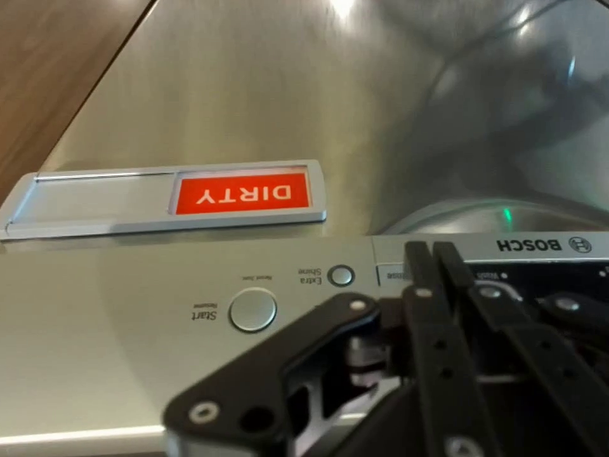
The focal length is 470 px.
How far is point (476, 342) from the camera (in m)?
0.120
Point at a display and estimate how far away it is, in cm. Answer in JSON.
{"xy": [608, 282], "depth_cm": 23.1}
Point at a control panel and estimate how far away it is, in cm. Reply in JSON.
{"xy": [61, 343], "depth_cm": 19.7}
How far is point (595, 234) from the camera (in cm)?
25.0
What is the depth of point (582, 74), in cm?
45.9
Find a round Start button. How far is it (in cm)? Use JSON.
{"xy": [252, 309], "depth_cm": 20.7}
